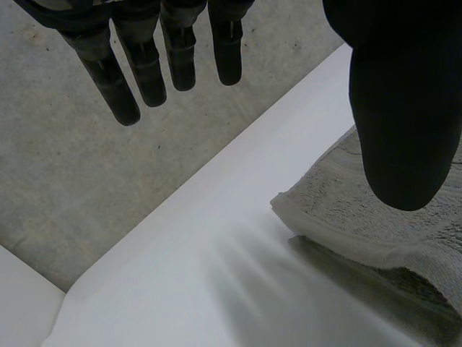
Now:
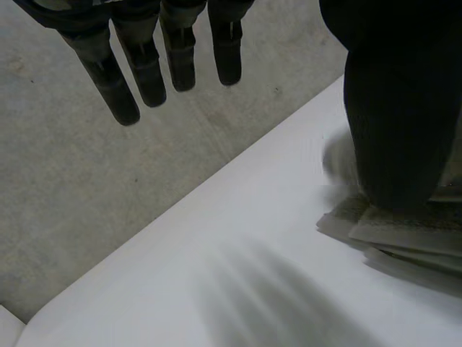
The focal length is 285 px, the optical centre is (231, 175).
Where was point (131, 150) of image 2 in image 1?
[151, 116]
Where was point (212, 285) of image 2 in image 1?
[257, 226]
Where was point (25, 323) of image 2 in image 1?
[65, 292]
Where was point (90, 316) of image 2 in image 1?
[130, 275]
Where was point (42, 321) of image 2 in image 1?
[82, 287]
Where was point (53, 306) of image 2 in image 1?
[90, 274]
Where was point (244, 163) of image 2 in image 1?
[268, 121]
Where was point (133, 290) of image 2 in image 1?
[171, 246]
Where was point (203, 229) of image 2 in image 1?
[235, 183]
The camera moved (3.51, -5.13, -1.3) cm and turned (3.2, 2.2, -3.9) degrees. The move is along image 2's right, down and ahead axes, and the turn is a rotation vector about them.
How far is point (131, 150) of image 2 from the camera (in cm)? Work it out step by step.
Match in image 1: (151, 116)
Lens distortion: small
With the camera's turn undone = (151, 116) rotated by (-3.2, -2.2, 3.9) degrees = (144, 126)
Disparity in y = 126 - 150 = -24 px
Pixels from centre = 126 - 175 = -49 px
Depth = (focal length * move down - pixels from centre * move ahead) / disparity = (285 * (-5.13) - (-49) * (-1.3)) / (-24) = (-1462.05 - 63.7) / (-24) = -1525.75 / (-24) = 63.6 cm
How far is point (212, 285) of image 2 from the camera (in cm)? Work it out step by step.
Match in image 1: (257, 226)
Lens distortion: small
With the camera's turn undone = (257, 226) rotated by (-3.2, -2.2, 3.9) degrees = (242, 244)
Disparity in y = 244 - 285 = -41 px
Pixels from centre = 244 - 175 = 69 px
Depth = (focal length * move down - pixels from centre * move ahead) / disparity = (285 * (-5.13) - 69 * (-1.3)) / (-41) = (-1462.05 - (-89.7)) / (-41) = -1372.35 / (-41) = 33.5 cm
